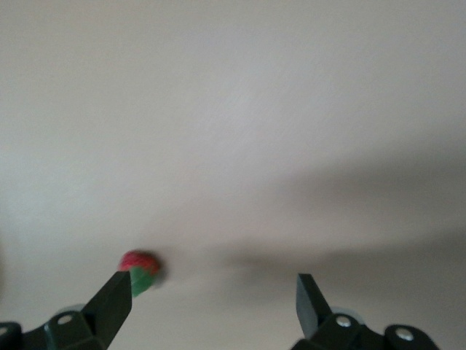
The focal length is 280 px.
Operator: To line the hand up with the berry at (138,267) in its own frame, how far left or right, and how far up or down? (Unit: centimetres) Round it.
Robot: Move the gripper 7 cm to the left and 2 cm down.
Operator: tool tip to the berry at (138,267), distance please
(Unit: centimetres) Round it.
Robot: Around 10 cm to the berry at (138,267).
